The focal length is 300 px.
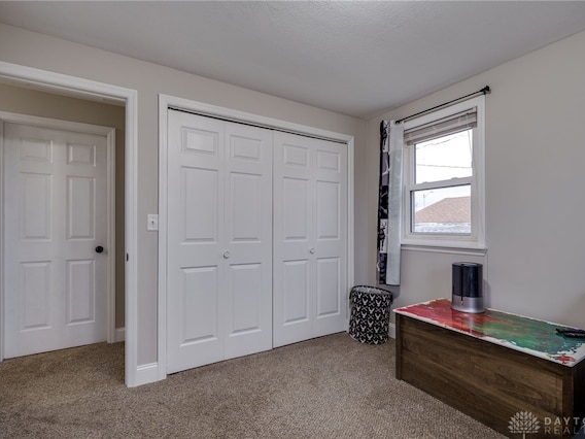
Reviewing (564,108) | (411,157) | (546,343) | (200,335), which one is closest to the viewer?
(546,343)

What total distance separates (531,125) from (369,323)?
6.61 ft

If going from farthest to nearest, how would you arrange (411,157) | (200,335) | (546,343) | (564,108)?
(411,157) → (200,335) → (564,108) → (546,343)

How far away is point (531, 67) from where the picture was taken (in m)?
2.02

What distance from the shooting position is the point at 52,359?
8.24ft

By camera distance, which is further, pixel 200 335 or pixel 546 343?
pixel 200 335

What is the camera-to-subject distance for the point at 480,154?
231 centimetres

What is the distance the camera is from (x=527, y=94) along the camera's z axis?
204cm

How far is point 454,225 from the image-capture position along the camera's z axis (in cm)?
257

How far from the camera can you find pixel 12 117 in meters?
2.50

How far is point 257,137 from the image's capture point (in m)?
2.67

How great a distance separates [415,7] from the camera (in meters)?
1.61

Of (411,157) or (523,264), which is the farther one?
(411,157)

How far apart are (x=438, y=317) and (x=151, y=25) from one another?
259 centimetres

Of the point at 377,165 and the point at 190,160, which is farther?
the point at 377,165

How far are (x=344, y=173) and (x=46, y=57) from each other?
2527mm

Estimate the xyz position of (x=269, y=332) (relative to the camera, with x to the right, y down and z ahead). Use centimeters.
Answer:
(-21, 103, 272)

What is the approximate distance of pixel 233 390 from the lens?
2.05 metres

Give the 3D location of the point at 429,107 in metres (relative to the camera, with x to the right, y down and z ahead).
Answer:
(1.23, -1.00, 2.67)

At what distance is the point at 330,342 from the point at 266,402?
111 cm

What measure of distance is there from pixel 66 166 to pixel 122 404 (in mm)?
2108

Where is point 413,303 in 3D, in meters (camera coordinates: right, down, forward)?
(1.14, 0.79, 2.81)

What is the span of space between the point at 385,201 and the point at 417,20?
5.25 feet
